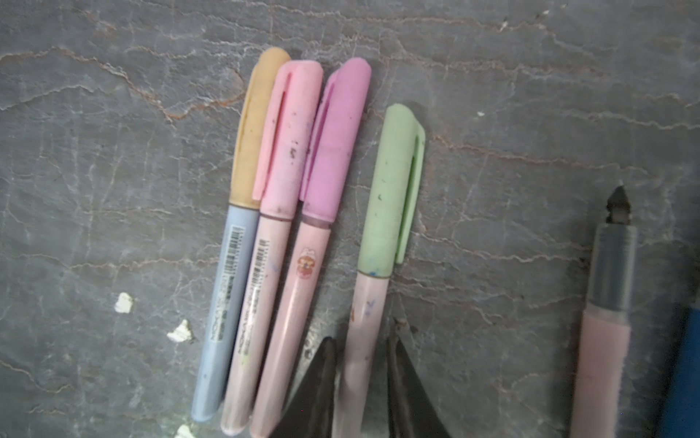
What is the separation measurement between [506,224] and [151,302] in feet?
0.501

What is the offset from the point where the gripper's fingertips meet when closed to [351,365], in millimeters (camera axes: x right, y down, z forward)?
(-2, 2, -5)

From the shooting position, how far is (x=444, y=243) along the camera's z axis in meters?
0.097

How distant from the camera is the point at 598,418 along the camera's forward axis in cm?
8.1

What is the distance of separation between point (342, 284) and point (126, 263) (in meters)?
0.098

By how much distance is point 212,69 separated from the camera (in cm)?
11.0

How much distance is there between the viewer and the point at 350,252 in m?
0.101

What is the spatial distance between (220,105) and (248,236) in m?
0.057

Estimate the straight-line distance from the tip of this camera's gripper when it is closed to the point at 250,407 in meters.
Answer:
0.047

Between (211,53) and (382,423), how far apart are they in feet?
0.535

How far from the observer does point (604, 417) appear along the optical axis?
0.081 m

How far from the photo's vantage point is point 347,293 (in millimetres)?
101

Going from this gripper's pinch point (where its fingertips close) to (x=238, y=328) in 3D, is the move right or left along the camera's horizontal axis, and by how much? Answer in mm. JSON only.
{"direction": "left", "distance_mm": 48}

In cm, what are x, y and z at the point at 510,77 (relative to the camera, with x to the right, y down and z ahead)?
(6.1, -4.9, 9.7)

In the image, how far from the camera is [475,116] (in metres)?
0.098

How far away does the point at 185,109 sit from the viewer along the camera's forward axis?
0.362 ft

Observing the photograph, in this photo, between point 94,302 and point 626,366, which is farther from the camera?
point 94,302

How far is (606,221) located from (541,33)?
7.1cm

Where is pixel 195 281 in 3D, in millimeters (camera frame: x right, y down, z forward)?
(-70, 28, 107)

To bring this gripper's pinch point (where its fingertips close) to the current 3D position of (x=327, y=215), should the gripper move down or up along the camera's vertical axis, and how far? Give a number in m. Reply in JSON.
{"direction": "up", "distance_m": 0.050}

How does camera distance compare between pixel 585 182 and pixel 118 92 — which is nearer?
pixel 585 182

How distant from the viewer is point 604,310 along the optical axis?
0.084 m

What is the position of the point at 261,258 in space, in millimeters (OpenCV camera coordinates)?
(-36, 16, 93)

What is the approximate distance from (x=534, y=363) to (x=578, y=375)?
0.013m
